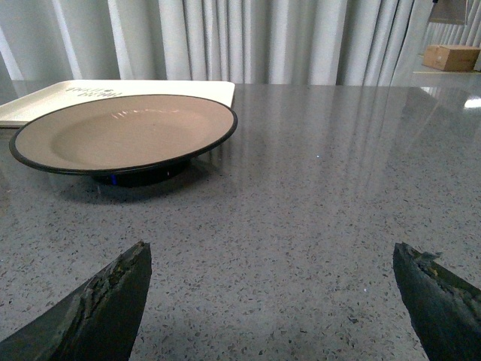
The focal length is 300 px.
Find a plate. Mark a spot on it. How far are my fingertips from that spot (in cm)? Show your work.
Where the fingertips would meet: pixel (264, 251), depth: about 10.0 cm
Plate: pixel (124, 131), depth: about 38.4 cm
Forward = object depth - fingertip depth = 38.4 - 10.0 = 28.4 cm
Right of the fingertips: about -15.8 cm
Down from the fingertips: about -9.0 cm
Distance = sqrt(forward^2 + right^2 + down^2) = sqrt(28.4^2 + (-15.8)^2 + (-9.0)^2) = 33.7 cm
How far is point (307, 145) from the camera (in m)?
0.404
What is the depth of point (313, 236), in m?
0.242
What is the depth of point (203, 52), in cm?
69.5
